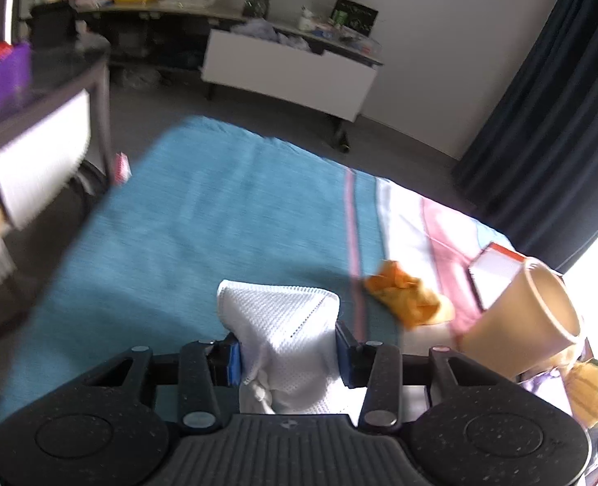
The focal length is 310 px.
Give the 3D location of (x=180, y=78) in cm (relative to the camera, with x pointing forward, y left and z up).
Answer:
(127.2, 57.6, 81.8)

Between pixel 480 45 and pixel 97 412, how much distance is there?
1750 mm

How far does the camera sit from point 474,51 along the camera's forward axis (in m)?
1.123

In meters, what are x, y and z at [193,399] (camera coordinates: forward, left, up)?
(0.064, 0.026, -0.038)

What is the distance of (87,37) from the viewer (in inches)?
16.29

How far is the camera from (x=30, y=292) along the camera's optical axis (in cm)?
46.1

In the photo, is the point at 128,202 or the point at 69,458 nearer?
the point at 69,458

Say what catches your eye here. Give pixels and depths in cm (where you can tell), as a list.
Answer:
- teal blanket [194,224]: 25.6 cm
- white mesh cloth [281,319]
- crumpled orange cloth [410,296]: 24.3 cm

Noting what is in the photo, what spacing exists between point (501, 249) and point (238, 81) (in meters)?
1.004

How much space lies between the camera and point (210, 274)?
22.9cm

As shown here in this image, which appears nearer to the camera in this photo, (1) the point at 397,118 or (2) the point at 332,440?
(2) the point at 332,440

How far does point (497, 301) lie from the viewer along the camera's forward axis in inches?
8.64

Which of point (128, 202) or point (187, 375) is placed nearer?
point (187, 375)

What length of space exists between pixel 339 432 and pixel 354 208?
1.032ft

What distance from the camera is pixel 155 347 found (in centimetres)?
17.5

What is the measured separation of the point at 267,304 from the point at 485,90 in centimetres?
173.4

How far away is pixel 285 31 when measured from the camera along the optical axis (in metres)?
0.907

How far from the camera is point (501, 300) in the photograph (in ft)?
0.700
